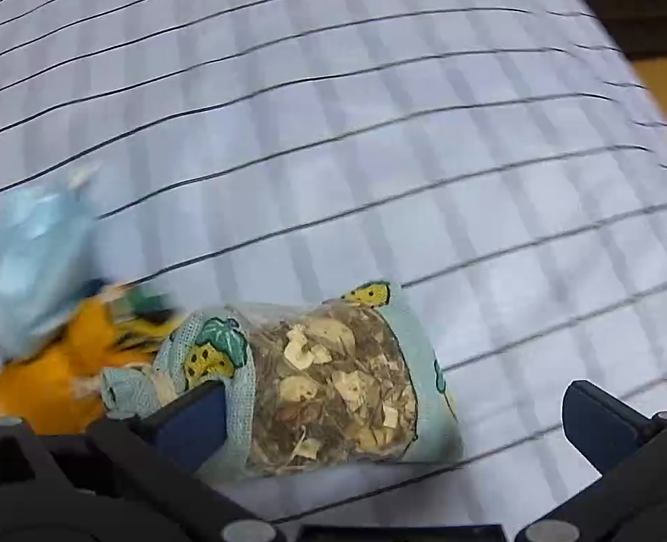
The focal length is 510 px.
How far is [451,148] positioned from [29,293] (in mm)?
198

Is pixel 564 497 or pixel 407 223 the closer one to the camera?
pixel 564 497

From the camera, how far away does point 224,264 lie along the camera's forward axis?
23.2cm

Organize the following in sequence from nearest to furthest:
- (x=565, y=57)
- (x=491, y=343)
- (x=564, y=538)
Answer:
(x=564, y=538)
(x=491, y=343)
(x=565, y=57)

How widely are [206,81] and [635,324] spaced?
252mm

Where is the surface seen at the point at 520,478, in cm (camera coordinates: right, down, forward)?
(7.2, 8.4, 18.6)

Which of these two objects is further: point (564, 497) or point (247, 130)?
point (247, 130)

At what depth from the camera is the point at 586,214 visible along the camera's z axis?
22.5 centimetres

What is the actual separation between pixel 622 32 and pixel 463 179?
26.01 inches

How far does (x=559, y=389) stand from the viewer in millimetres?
197

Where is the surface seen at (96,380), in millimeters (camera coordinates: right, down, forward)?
(-95, 43, 188)

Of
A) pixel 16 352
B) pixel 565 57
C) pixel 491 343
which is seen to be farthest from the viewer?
pixel 565 57

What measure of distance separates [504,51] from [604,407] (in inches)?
9.43

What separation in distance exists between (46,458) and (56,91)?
0.904ft

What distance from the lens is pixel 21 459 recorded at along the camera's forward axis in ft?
0.252

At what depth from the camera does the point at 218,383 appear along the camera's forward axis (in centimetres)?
12.5

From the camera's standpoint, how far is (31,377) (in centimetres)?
18.8

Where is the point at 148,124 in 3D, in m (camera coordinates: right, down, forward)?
(-0.102, -0.077, 0.260)

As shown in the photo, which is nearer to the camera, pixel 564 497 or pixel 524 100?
pixel 564 497

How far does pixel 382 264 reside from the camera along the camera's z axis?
0.736 ft

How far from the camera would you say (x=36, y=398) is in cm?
18.8

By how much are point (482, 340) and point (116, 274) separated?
173 millimetres

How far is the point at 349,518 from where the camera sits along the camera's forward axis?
192mm
